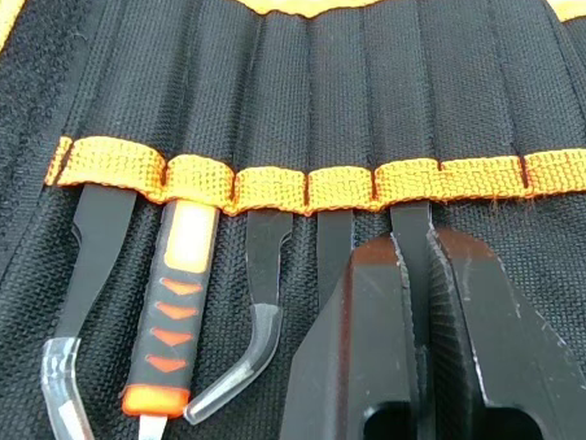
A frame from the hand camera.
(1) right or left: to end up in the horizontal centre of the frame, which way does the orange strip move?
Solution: right
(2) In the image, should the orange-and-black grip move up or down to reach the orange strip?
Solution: up
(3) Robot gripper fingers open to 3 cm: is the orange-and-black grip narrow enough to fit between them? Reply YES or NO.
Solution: YES
